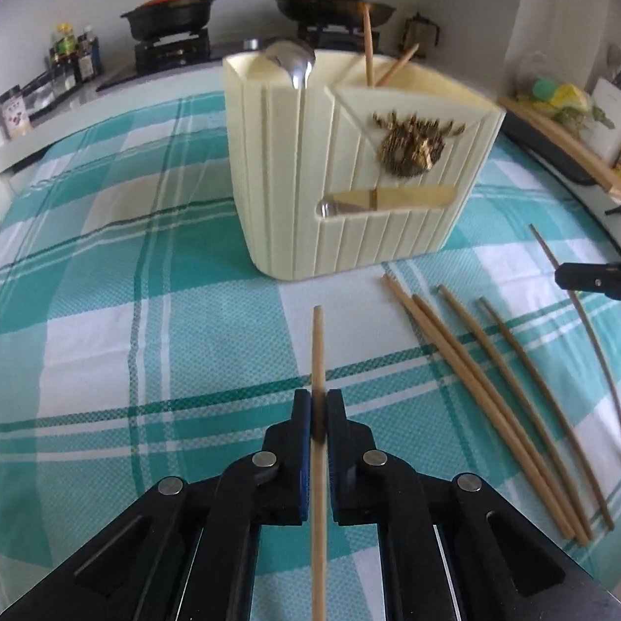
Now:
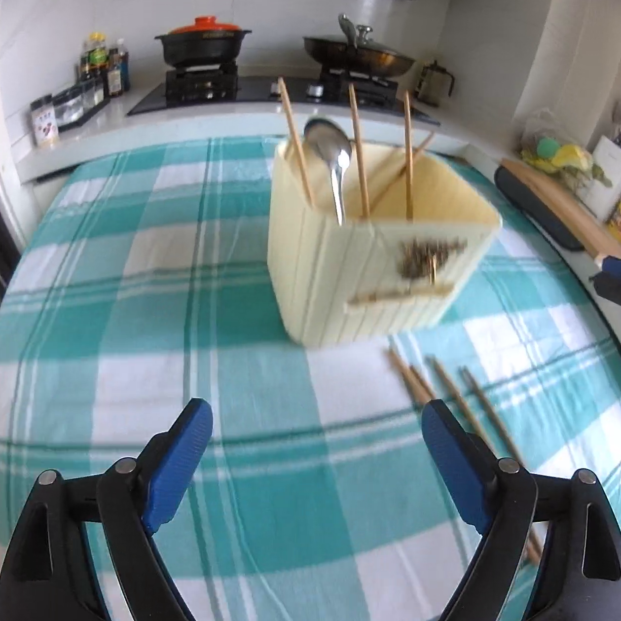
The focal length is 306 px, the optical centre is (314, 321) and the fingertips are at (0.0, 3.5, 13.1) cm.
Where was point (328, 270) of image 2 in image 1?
[282, 158]
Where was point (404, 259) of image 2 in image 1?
[383, 142]
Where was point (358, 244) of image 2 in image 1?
[315, 114]
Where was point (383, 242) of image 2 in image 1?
[349, 114]
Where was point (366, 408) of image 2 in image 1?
[358, 353]
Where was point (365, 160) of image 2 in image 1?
[331, 64]
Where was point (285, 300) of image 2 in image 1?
[246, 221]
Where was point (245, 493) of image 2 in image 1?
[199, 469]
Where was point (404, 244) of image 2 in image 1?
[379, 119]
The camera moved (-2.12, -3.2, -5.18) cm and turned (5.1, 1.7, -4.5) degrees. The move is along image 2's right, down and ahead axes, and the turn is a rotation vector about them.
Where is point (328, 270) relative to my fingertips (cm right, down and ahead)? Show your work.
In image 1: (282, 158)
Lens distortion: too large to triangulate
Depth by eye ≈ 18.0 cm
Right of the camera = (x − centre x) × depth ÷ focal length = (328 − 314) × 18.0 ÷ 306 = 0.8 cm
Down from the camera = (y − centre y) × depth ÷ focal length = (270 − 321) × 18.0 ÷ 306 = -3.0 cm
Offset = (right, down, depth) − fingertips = (0.8, -3.0, 18.0) − (0.0, 3.5, 13.1) = (0.8, -6.5, 4.9) cm
Between the fingers? no
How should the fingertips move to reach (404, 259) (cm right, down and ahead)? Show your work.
In image 1: (383, 142)
Lens distortion: too large to triangulate
Depth by eye ≈ 18.4 cm
Right of the camera ≈ 5.6 cm
Down from the camera ≈ -3.9 cm
Offset = (right, down, depth) − fingertips = (5.6, -3.9, 18.4) − (0.0, 3.5, 13.1) = (5.6, -7.4, 5.3) cm
Between the fingers? no
